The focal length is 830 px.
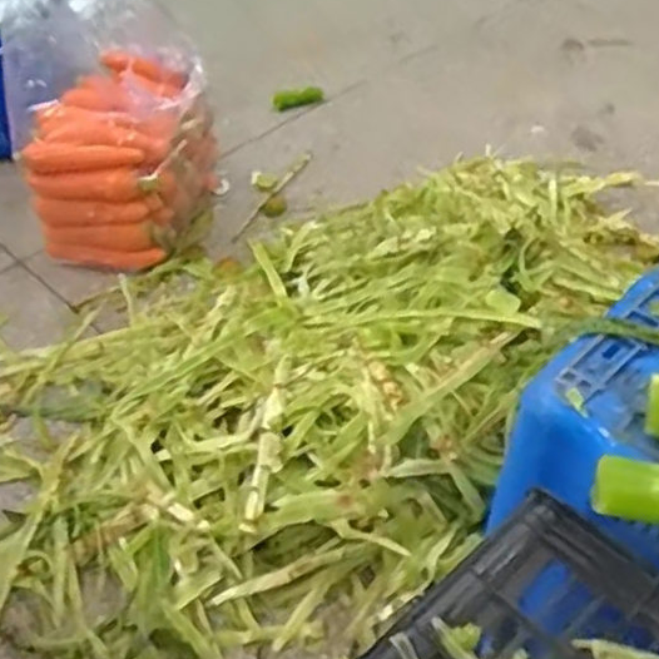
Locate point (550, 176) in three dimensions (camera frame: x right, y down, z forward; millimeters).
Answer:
(371, -258, 1398)

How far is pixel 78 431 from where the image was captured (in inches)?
42.79

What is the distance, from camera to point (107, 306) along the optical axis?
1.27 meters

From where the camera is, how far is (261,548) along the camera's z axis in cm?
92.8

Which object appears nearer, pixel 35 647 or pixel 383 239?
pixel 35 647

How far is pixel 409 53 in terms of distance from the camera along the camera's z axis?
176.2 centimetres

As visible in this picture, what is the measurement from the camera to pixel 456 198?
45.25 inches

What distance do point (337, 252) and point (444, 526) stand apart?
49.0 cm

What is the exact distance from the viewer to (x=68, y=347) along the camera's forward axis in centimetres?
120.2

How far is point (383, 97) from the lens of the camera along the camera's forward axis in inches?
65.86

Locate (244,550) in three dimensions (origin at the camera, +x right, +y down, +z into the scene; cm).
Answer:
(-9.5, 24.7, 92.1)

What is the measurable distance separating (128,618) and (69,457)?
25.3 cm

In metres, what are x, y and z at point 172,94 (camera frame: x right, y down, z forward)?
(-0.241, -0.361, 1.259)

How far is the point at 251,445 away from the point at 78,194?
20.80 inches

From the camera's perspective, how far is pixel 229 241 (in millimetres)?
1347

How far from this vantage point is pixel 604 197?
4.501 ft

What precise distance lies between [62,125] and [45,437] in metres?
0.45

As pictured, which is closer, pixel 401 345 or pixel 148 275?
pixel 401 345

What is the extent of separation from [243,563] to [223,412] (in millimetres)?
203

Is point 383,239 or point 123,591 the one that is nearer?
point 123,591

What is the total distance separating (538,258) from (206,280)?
0.52 meters

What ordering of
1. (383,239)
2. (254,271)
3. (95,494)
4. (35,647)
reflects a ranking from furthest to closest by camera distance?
1. (254,271)
2. (383,239)
3. (95,494)
4. (35,647)

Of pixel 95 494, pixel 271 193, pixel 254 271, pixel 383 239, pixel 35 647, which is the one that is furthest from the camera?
pixel 271 193
